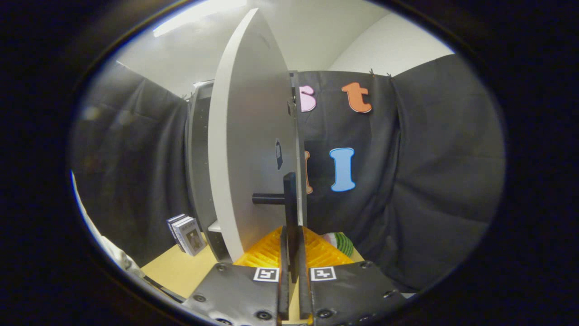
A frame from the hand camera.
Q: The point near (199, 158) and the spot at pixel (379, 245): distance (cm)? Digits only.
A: 127.5
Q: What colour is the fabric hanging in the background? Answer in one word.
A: Black
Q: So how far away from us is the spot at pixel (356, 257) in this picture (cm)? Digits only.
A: 55.2
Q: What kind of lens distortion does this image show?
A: Fisheye, with dark rounded edges
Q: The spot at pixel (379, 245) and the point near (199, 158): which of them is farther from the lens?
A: spot at pixel (379, 245)
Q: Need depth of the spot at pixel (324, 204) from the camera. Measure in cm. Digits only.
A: 88.5
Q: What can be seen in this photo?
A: A pale upright panel with a dark handle, colourful letters on dark fabric, black gripper parts with printed markers, and a small boxy item on a light wooden surface.
